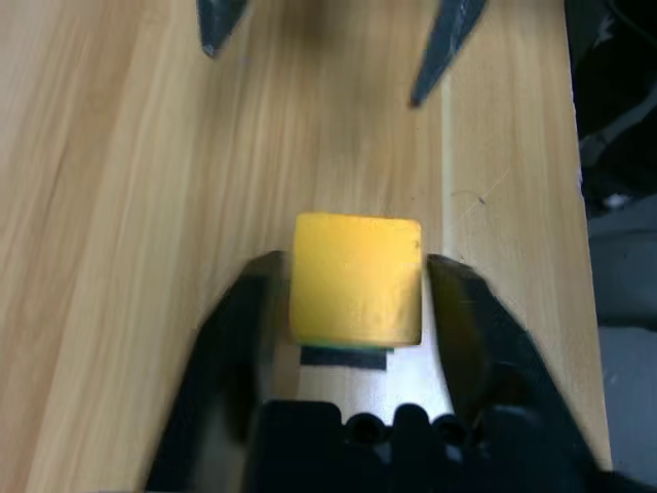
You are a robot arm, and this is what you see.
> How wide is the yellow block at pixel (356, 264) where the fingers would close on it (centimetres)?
3.7 cm
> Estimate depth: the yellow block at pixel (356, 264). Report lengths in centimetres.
11.7 cm
